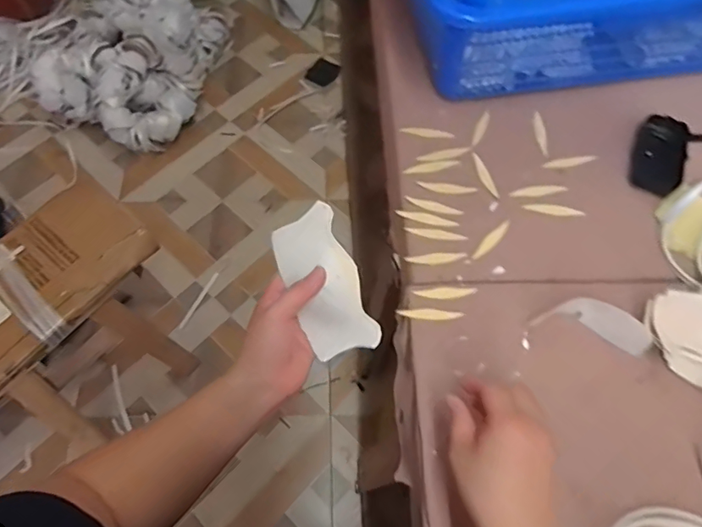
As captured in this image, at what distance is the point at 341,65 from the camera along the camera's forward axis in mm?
1605

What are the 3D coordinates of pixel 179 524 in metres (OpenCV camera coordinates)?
(-0.357, 0.545, 0.999)

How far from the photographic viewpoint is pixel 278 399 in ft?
1.33

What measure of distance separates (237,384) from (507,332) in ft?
0.92

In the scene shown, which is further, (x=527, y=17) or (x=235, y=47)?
(x=235, y=47)

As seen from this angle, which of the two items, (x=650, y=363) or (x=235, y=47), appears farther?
(x=235, y=47)

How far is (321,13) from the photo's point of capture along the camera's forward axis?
66.50 inches

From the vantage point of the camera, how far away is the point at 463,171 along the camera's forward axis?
610 mm

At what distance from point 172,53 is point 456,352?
4.181 ft

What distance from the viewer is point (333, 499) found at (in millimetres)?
1054

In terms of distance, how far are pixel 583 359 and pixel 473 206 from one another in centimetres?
20.3

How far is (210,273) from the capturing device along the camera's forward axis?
126.1 centimetres

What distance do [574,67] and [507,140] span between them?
0.404ft

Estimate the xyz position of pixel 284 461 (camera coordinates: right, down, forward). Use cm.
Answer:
(-14.7, 43.5, 107.3)

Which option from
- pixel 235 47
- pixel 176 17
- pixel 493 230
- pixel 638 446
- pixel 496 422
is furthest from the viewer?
pixel 235 47

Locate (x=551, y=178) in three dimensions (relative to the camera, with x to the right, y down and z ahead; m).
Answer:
(0.240, -0.103, 0.615)

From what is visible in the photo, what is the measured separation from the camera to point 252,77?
1584 millimetres

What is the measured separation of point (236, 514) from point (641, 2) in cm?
108.7

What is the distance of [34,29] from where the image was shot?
60.34 inches

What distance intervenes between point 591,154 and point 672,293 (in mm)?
206

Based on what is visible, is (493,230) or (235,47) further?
(235,47)

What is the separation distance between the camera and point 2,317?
0.72 meters

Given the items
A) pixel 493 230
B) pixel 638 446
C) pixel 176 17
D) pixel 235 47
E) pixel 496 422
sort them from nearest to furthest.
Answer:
1. pixel 496 422
2. pixel 638 446
3. pixel 493 230
4. pixel 176 17
5. pixel 235 47
